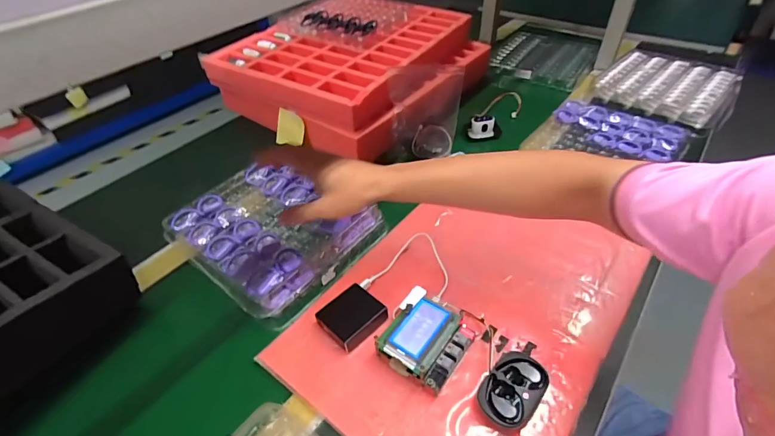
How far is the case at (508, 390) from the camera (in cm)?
45.5
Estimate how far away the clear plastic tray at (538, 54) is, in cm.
115.4
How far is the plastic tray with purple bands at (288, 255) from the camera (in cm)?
64.9
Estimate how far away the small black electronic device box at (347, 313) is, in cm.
53.5
